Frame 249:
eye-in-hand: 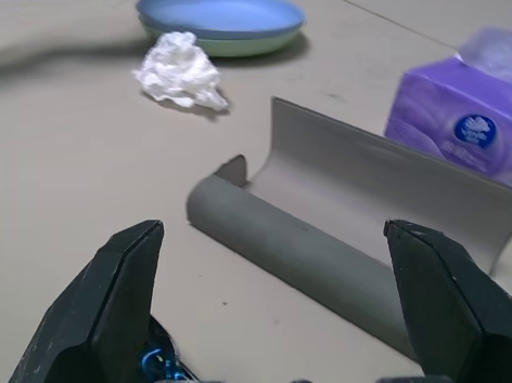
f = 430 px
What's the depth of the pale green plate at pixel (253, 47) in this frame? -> Its depth is about 42.7 centimeters.
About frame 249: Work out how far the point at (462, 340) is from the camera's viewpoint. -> About 8.4 centimeters from the camera.
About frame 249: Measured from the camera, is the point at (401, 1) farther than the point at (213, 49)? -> yes
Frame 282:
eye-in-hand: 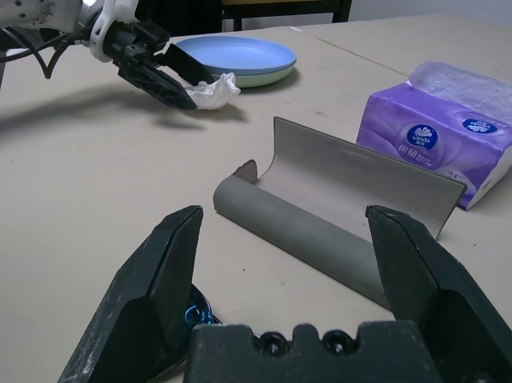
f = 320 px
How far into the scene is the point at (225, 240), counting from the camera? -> Roughly 23.0 centimeters from the viewpoint.
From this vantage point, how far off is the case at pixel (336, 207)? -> Maybe 26.4 centimeters.
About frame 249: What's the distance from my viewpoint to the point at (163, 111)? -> About 35.1 centimeters from the camera.
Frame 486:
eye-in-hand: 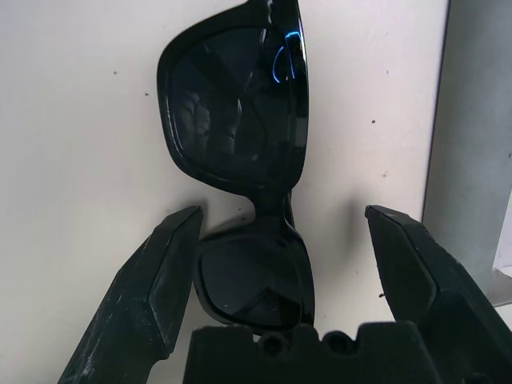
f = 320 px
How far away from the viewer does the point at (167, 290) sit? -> About 8.7 centimeters from the camera.
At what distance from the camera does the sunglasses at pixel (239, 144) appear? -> 12.6 centimeters, roughly.
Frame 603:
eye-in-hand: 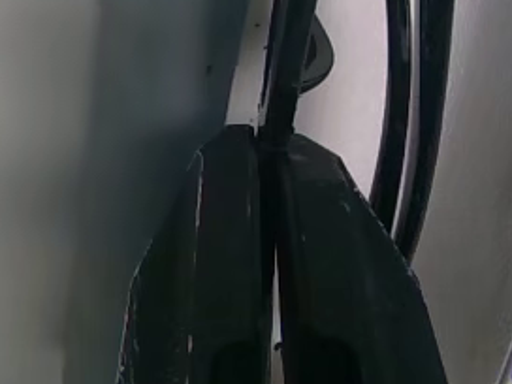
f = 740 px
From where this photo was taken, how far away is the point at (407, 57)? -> Around 15.4 centimeters.
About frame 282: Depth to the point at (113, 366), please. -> About 6.9 centimeters.
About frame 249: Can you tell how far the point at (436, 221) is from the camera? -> The camera is 24.7 centimeters from the point at (436, 221).
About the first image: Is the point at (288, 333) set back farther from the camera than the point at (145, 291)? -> yes
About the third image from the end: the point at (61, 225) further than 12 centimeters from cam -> yes
